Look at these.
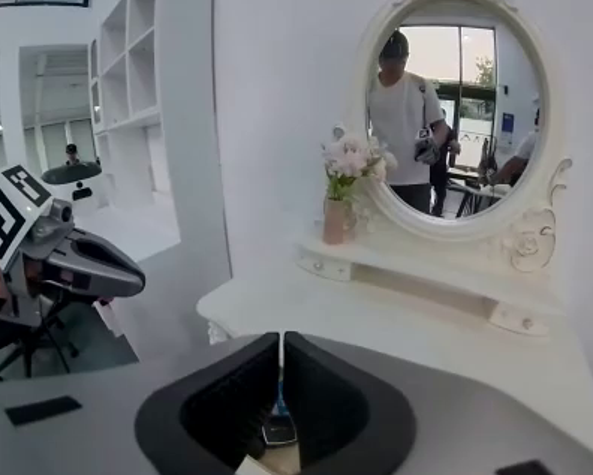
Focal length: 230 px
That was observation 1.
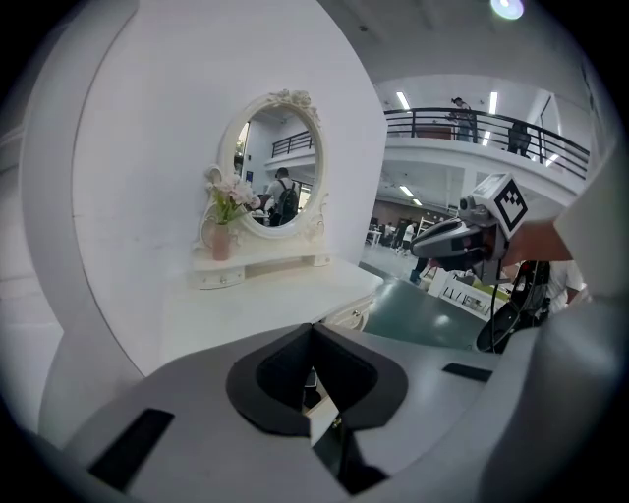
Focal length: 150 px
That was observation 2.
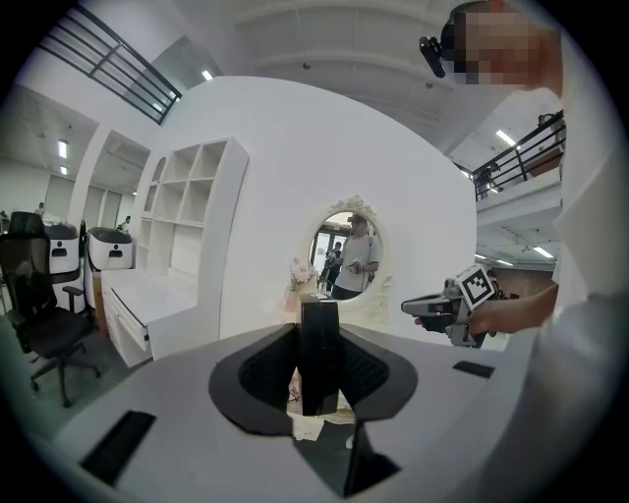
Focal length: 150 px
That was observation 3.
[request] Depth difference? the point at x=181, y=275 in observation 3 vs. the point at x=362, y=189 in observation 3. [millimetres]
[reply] 139 millimetres.
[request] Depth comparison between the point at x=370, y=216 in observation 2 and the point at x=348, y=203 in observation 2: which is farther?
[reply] The point at x=370, y=216 in observation 2.
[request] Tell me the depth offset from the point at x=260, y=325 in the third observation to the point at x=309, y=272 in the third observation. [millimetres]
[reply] -171 millimetres.
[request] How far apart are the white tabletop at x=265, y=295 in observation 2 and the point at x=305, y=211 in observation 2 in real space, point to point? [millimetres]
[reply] 494 millimetres.
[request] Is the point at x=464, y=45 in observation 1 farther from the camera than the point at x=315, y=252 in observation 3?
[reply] No.
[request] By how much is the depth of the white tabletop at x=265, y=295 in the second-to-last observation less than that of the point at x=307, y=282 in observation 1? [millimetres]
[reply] 132 millimetres.
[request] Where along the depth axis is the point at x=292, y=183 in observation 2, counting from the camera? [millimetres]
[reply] 707 millimetres.
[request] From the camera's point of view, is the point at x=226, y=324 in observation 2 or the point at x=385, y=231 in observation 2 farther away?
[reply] The point at x=385, y=231 in observation 2.
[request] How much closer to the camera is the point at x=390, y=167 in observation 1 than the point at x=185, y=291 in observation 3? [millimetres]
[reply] 261 millimetres.
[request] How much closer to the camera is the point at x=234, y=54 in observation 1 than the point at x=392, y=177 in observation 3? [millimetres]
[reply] 201 millimetres.
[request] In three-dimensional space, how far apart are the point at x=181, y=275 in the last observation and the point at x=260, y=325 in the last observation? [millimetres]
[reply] 847 millimetres.
